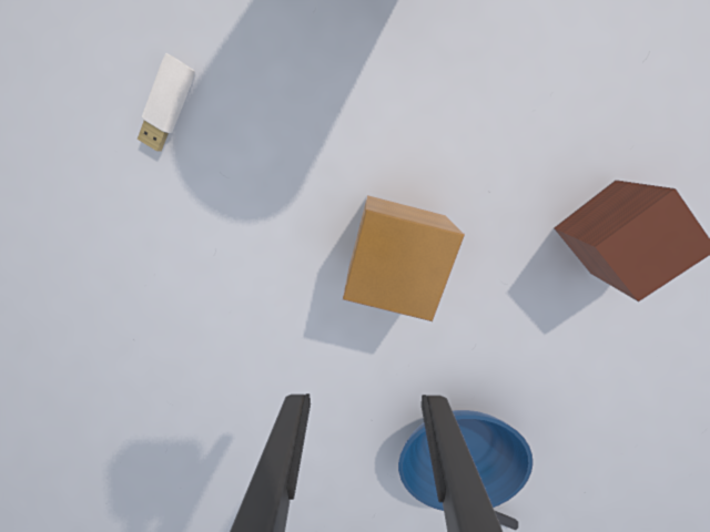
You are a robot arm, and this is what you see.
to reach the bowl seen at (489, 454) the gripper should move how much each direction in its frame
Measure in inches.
Go 3.7 in to the right, 6.0 in down and 3.5 in forward.
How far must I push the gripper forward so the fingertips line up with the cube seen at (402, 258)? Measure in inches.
2.7 in or so.
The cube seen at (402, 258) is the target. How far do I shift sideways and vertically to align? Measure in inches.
0.7 in to the right and 0.5 in up should do it.
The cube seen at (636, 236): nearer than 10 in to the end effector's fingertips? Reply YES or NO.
YES
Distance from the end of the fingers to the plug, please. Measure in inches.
It measures 7.0 in.
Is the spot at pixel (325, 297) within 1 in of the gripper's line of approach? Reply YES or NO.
NO
